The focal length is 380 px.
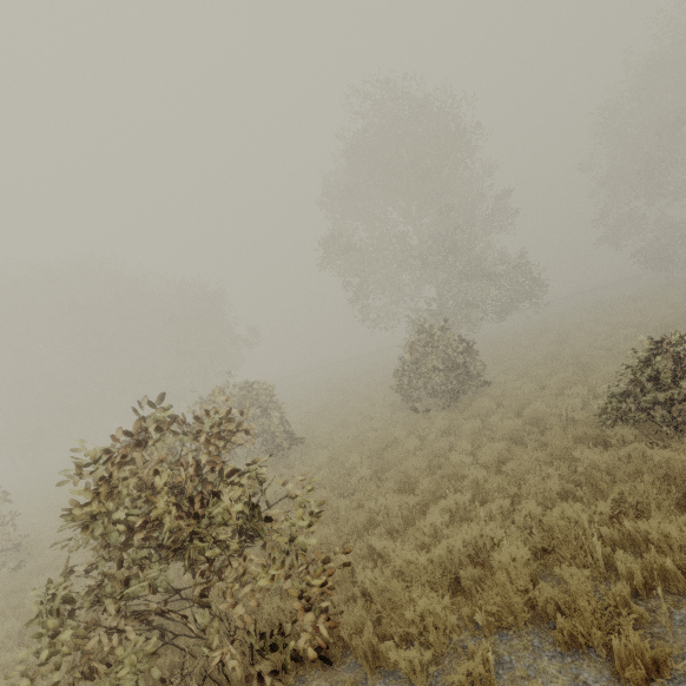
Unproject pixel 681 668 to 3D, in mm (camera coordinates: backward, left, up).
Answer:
(-3566, -3145, -3036)

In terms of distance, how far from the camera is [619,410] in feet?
27.5

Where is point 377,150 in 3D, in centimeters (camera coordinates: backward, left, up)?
(-2408, -215, 1219)

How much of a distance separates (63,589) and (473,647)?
4.57 meters

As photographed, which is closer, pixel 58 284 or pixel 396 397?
pixel 396 397

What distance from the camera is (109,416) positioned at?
3337 centimetres

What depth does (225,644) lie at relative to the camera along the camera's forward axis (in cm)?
488

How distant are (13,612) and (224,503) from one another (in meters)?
8.26

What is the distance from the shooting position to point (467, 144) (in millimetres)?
23147

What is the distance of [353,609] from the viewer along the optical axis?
507cm

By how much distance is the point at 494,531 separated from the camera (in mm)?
5962

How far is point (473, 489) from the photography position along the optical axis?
722 cm

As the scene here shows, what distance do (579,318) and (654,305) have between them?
3.87 m

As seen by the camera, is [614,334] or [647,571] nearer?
[647,571]

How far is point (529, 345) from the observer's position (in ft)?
68.0

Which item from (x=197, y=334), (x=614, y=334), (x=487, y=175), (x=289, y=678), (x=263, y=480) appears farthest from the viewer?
(x=197, y=334)

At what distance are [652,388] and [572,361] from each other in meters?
8.48

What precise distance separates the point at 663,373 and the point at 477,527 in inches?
189

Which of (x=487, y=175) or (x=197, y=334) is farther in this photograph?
(x=197, y=334)

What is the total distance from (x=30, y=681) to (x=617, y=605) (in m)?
6.40

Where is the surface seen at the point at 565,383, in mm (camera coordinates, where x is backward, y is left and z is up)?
(-12429, -7183, -1331)

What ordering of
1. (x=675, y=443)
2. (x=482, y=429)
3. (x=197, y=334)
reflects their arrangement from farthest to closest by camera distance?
(x=197, y=334)
(x=482, y=429)
(x=675, y=443)
